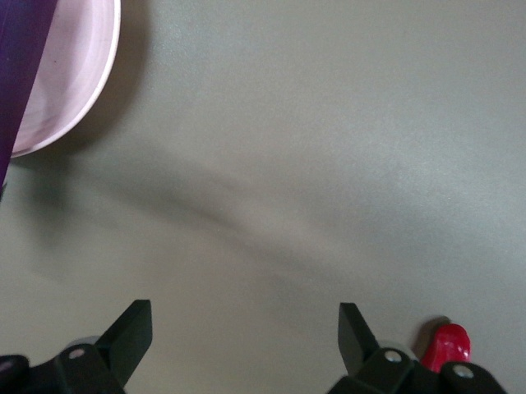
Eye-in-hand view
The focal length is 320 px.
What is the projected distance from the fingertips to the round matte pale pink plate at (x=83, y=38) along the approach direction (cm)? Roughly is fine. 5
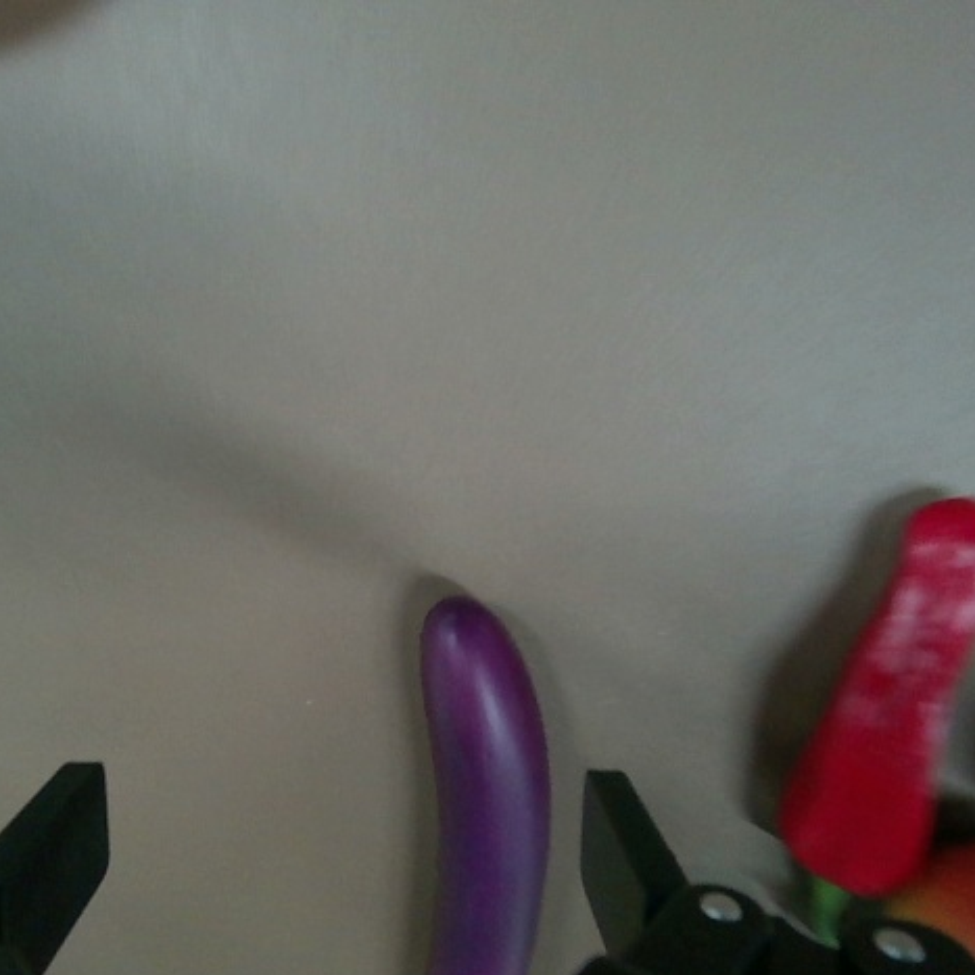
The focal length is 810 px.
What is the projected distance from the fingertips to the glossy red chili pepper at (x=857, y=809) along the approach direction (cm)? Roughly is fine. 10
